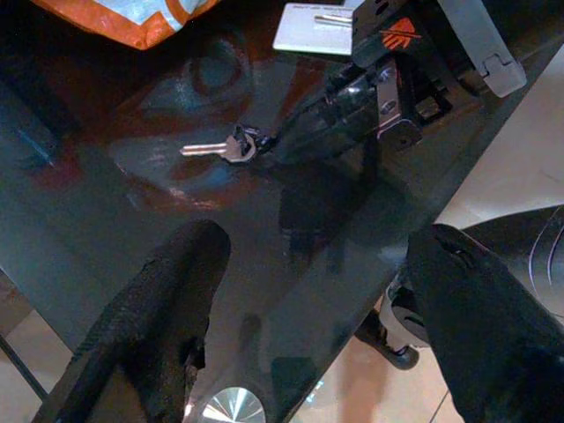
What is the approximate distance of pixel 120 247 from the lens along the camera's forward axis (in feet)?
0.67

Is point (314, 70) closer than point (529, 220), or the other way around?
point (314, 70)

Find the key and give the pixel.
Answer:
(220, 150)

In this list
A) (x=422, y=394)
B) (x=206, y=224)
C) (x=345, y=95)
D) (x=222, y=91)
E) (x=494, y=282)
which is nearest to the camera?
(x=494, y=282)

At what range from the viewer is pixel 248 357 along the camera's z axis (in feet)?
0.60

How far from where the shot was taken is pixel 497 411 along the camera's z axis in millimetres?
62

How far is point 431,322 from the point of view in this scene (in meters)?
0.08

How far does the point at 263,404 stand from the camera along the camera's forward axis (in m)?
0.18

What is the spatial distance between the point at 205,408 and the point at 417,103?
168 millimetres

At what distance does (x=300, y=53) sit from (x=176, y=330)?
0.733ft

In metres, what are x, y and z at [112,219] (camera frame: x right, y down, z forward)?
(-0.101, 0.005, 0.208)

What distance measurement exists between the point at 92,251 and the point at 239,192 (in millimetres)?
90

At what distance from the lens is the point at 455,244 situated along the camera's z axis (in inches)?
3.22

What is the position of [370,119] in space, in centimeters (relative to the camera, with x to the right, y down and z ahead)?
(3.6, -3.9, 14.9)

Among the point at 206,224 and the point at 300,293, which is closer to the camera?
the point at 206,224

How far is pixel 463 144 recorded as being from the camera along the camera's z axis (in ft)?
0.76

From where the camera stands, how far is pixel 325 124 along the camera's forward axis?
16.4 centimetres

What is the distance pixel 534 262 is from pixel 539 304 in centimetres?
25.1
